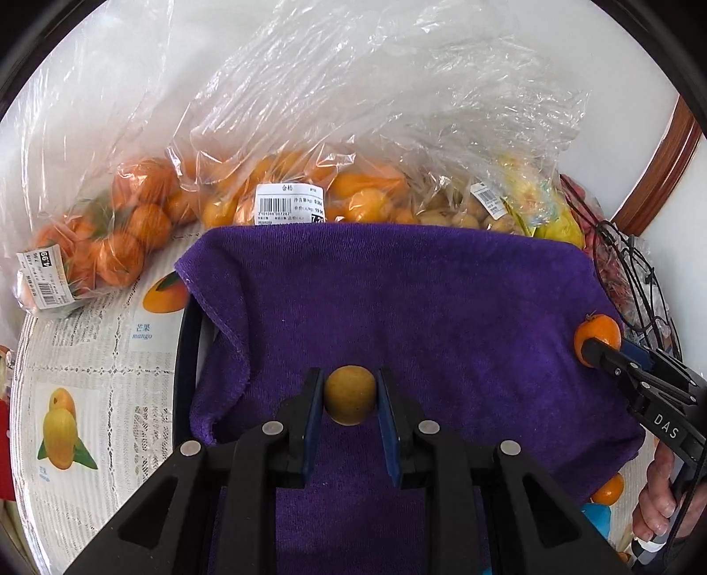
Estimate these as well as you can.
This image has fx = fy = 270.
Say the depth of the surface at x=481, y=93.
13.5 cm.
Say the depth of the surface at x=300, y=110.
12.6 cm.
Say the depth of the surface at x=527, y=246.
19.1 cm.
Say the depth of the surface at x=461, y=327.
17.4 cm.
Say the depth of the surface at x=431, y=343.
16.6 cm.
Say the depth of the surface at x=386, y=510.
11.2 cm.
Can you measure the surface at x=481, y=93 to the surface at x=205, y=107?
19.0 cm.
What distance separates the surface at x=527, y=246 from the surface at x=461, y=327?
10.0 cm.
